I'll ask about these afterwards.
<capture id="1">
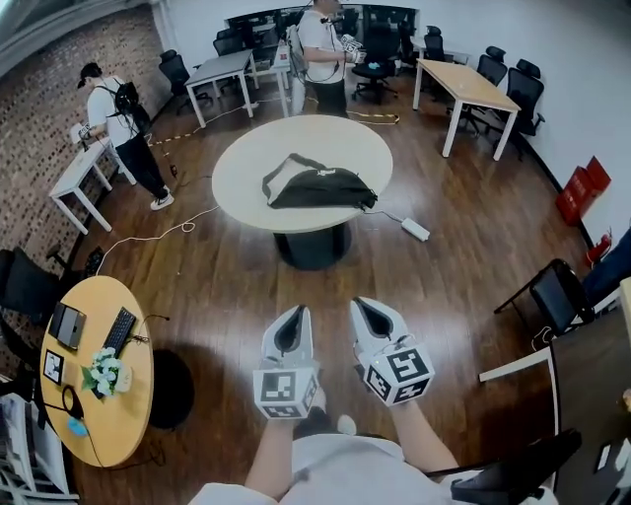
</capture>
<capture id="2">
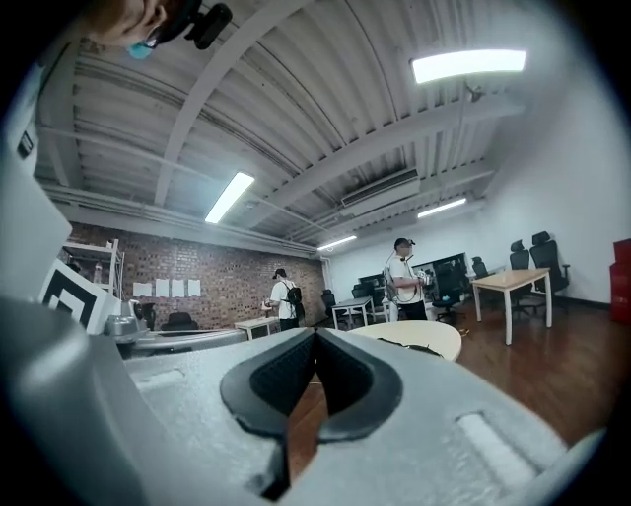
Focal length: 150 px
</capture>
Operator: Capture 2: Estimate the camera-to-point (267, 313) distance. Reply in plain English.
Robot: 310 cm from the camera.
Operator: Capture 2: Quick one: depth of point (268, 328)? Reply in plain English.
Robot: That's 309 cm.
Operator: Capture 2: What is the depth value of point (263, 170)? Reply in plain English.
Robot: Its depth is about 201 cm.
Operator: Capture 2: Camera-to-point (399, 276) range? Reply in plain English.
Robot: Roughly 165 cm from the viewpoint.
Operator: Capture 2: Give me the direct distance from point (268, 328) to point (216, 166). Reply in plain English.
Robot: 326 cm or so.
